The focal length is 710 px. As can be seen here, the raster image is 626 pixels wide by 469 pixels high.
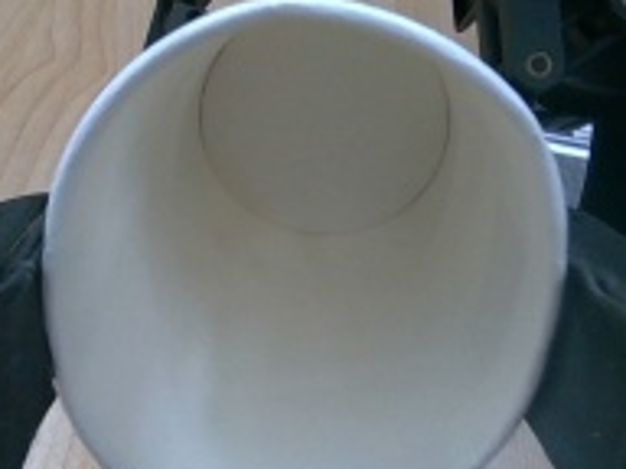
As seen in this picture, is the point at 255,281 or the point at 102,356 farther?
the point at 255,281

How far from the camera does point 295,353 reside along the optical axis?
0.369 feet

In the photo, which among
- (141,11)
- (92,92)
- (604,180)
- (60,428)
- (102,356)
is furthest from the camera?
(604,180)

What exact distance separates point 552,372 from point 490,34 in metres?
0.087

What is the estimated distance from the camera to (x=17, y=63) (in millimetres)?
310

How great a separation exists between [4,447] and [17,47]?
0.285 m

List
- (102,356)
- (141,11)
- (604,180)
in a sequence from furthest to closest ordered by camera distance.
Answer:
(604,180), (141,11), (102,356)

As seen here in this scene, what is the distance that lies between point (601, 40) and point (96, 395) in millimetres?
125

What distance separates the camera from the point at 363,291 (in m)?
0.120

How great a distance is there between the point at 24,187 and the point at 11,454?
20.9cm

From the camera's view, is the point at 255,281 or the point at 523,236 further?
the point at 255,281

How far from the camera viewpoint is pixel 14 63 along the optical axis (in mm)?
310

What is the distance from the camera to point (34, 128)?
0.286m

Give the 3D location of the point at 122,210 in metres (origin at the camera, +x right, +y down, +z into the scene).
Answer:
(-0.027, -0.003, 0.097)

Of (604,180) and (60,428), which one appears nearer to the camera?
(60,428)

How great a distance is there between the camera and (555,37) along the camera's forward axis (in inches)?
5.71

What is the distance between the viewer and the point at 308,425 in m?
0.104

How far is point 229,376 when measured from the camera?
10.7cm

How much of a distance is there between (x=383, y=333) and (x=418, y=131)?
0.033 meters

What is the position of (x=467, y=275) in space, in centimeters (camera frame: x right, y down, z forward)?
(2.2, 0.6, 10.4)

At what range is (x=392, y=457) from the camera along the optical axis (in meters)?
0.098

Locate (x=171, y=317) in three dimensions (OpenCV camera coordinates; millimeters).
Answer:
(-22, 13, 105)

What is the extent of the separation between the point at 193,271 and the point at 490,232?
0.150 feet
